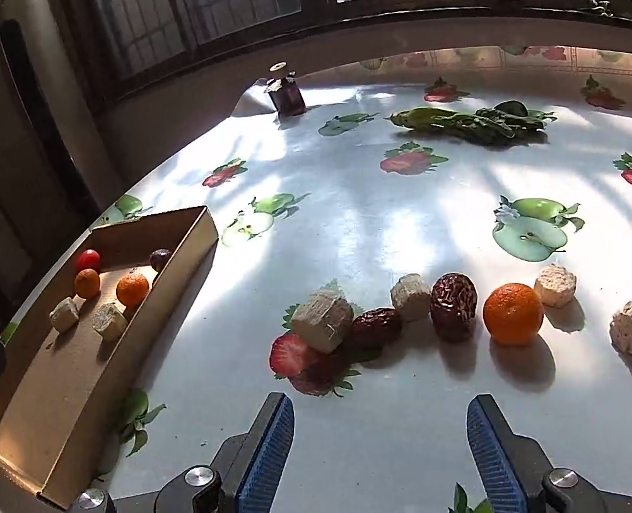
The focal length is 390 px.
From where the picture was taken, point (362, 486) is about 16.4 cm away.
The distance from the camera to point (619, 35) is 79.2 cm.
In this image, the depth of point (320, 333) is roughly 22.5 cm.
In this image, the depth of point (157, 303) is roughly 30.0 cm.
